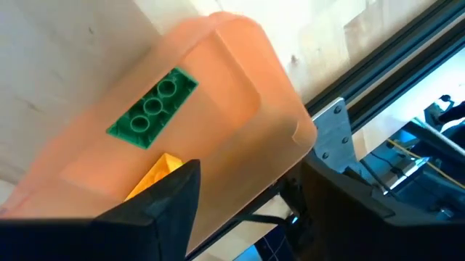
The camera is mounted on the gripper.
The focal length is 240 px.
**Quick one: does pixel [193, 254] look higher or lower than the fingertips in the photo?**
In the photo, pixel [193, 254] appears lower than the fingertips.

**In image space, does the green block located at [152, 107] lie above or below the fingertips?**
The green block located at [152, 107] appears above the fingertips in the frame.

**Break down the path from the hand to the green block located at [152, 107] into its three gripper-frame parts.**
To get to the green block located at [152, 107]: 66 mm to the left, 13 mm up and 64 mm forward.

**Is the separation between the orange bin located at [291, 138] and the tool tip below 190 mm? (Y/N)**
Y

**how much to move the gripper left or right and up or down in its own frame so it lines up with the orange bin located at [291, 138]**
The alignment correction needed for the orange bin located at [291, 138] in the end effector's frame is 46 mm to the right and 31 mm down.

